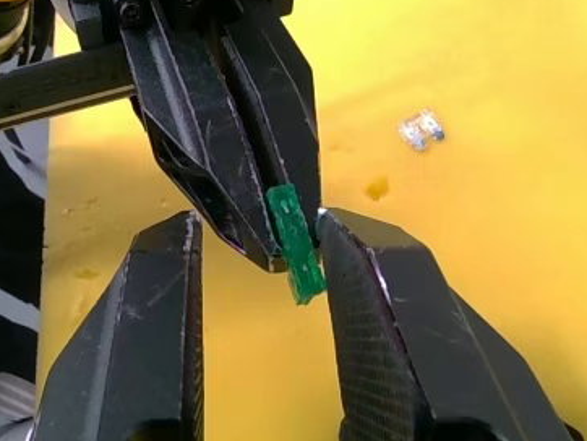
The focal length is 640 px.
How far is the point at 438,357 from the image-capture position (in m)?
0.067

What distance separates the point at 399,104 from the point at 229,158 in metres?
0.215

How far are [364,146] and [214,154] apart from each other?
200 millimetres

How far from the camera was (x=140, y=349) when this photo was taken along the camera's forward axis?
0.212 ft

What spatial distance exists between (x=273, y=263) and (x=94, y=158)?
0.290 metres

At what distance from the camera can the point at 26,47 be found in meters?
0.305

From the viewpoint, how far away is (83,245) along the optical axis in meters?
0.328

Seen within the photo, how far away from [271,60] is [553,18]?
236 millimetres

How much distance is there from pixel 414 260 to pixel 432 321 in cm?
1.0

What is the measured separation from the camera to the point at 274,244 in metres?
0.101

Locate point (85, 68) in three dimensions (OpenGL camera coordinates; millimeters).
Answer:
(-54, 39, -156)

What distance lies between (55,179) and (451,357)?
0.339m

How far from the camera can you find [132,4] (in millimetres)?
129

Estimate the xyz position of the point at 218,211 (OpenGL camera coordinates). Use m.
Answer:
(-0.014, 0.002, -0.113)

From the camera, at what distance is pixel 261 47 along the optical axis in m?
0.127

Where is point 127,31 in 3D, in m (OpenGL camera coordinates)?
(-0.036, 0.041, -0.133)

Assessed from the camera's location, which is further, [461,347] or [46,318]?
[46,318]

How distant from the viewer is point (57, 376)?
0.215ft

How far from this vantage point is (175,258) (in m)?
0.079
